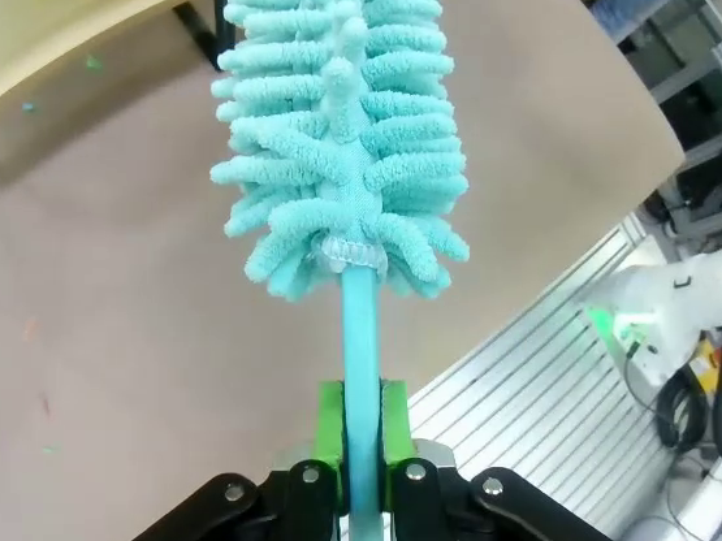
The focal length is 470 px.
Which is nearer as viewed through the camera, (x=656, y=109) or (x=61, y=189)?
(x=61, y=189)

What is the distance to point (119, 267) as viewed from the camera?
44.5 cm

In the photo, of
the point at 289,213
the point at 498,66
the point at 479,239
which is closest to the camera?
the point at 289,213

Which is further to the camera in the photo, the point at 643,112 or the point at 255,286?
the point at 643,112

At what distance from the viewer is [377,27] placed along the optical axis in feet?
0.422

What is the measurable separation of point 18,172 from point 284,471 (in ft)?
1.685

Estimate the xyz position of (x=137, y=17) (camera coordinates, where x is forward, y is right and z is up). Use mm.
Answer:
(339, -193, 223)

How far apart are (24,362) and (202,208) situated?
0.844ft

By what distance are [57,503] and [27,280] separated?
0.243 m

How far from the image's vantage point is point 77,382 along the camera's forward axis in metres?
0.416

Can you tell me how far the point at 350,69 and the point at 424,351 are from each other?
0.427 meters

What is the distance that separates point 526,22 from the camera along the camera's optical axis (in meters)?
0.635

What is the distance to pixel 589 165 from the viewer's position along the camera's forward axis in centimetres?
61.6

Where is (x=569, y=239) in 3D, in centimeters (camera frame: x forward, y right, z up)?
(58.6, 27.6, 4.2)

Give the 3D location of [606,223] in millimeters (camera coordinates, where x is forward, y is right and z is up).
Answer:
(609, 349, 70)

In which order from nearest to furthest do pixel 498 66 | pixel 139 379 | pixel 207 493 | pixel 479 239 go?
pixel 207 493, pixel 139 379, pixel 479 239, pixel 498 66

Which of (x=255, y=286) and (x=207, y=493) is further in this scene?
(x=255, y=286)

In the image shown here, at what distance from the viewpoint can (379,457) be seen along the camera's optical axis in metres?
0.123

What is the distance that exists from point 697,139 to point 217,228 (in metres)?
1.964

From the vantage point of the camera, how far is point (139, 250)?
454 mm

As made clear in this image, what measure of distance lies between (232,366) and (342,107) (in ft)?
1.280

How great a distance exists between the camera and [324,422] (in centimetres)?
12.4

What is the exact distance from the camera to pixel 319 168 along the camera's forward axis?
0.117 m
